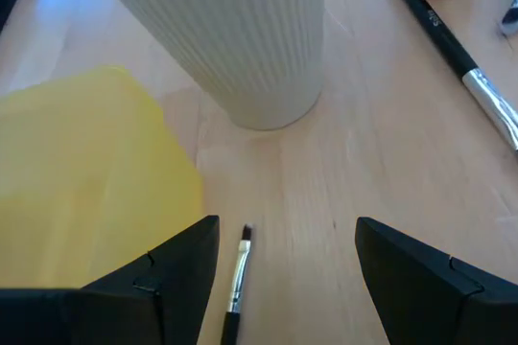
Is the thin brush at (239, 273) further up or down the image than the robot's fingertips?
down
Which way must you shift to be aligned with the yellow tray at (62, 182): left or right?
left
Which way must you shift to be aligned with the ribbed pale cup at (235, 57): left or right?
left
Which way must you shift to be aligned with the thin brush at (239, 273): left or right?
left
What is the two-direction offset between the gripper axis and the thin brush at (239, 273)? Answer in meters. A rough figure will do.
left 0.02, then down 0.03
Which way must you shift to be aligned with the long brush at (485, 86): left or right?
right
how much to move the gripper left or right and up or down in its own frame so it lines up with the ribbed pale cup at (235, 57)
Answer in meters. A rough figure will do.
left 0.02, then up 0.06
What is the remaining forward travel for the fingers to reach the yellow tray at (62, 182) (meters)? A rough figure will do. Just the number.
0.08
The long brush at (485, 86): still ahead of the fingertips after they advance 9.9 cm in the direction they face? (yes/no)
no
